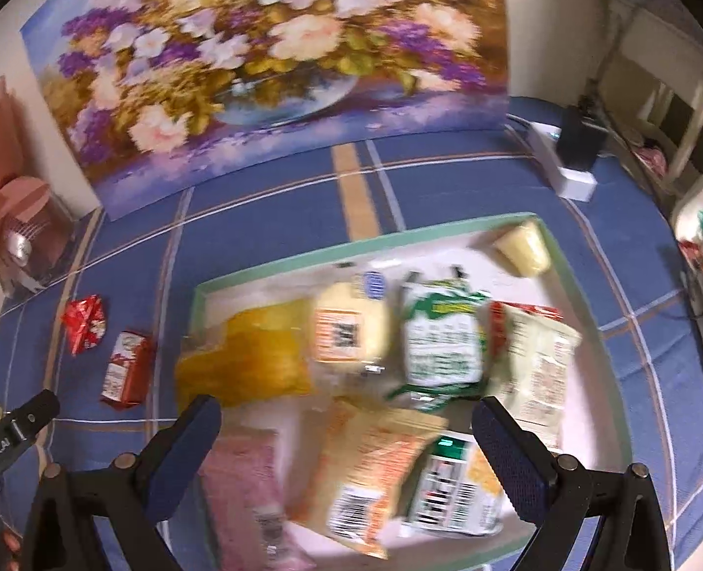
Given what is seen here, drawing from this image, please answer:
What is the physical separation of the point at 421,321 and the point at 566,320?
0.135m

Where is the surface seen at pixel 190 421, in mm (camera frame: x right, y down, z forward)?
(-49, 41, 76)

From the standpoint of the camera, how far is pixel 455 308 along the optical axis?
165mm

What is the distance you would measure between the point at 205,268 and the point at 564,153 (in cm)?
39.4

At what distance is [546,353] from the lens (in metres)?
0.157

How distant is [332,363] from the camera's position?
0.166 metres

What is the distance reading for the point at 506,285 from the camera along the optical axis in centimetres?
22.2

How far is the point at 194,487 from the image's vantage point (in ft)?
0.552

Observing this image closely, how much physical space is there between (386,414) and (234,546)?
0.391ft

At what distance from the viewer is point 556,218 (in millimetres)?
252

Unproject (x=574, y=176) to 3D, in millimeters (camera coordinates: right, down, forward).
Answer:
(239, -122, 247)

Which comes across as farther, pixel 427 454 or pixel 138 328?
pixel 138 328

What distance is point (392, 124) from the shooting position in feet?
1.080

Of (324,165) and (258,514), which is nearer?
(258,514)

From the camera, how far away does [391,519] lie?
0.485 ft

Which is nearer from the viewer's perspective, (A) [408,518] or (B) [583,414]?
(A) [408,518]

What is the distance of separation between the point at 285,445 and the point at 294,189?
24.8 centimetres

